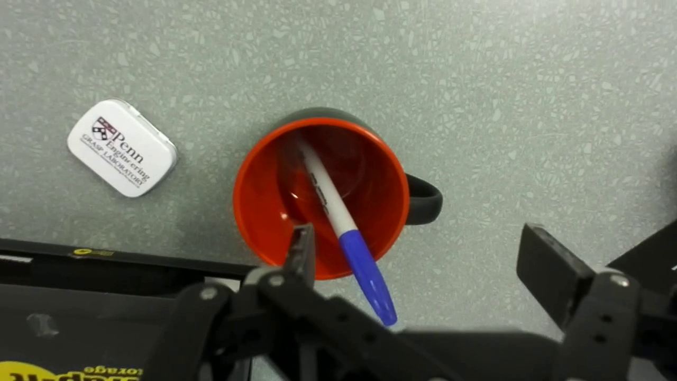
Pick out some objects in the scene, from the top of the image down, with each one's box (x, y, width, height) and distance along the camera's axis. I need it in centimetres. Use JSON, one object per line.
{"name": "orange and black mug", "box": [233, 107, 210, 172], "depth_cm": 26.2}
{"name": "blue marker", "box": [297, 135, 100, 191], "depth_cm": 19.5}

